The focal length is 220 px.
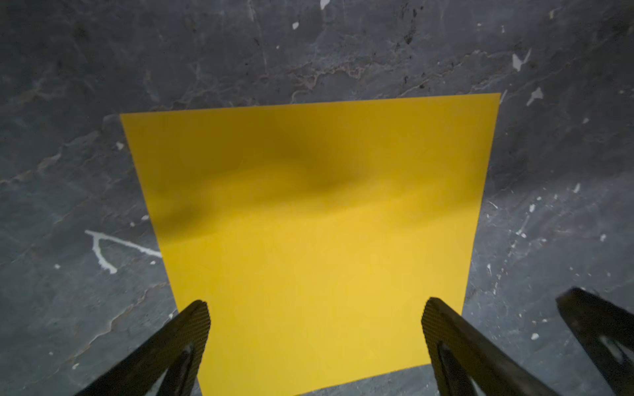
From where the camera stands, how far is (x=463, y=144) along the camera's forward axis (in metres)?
0.132

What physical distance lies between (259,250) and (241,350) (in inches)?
2.86

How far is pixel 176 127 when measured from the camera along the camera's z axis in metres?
0.104

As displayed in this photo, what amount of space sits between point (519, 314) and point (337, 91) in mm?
232

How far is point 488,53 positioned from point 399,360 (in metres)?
0.208

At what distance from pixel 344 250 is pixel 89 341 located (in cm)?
15.6

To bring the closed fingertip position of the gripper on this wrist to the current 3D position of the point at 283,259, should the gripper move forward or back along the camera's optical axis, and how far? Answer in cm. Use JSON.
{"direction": "forward", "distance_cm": 3.9}

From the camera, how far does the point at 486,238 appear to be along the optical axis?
0.513 ft

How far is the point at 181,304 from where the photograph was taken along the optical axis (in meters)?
0.131

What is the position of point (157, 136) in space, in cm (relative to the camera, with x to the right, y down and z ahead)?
(-7.4, -2.2, 10.3)

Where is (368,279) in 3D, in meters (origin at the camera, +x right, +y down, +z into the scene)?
(0.035, 0.057, 0.149)

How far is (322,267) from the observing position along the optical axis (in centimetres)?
14.0

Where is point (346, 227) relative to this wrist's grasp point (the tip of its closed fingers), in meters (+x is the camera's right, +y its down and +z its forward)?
(0.019, -0.029, 0.040)

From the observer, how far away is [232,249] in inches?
4.96

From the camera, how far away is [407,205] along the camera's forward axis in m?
0.137

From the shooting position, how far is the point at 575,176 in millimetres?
154

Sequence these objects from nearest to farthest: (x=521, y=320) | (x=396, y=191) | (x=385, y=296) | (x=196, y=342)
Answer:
1. (x=196, y=342)
2. (x=396, y=191)
3. (x=385, y=296)
4. (x=521, y=320)

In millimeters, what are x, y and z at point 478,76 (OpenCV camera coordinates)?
(89, -57, 121)

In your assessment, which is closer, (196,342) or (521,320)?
(196,342)

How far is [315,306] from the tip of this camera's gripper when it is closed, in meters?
0.059

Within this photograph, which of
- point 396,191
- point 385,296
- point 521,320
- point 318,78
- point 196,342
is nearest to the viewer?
point 196,342

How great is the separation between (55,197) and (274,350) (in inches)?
5.76

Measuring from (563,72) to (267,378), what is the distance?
0.265 m

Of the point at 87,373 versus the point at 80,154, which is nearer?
the point at 80,154

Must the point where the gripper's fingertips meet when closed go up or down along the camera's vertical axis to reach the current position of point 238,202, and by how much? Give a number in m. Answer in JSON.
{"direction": "up", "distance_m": 0.044}

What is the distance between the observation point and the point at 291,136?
114 millimetres
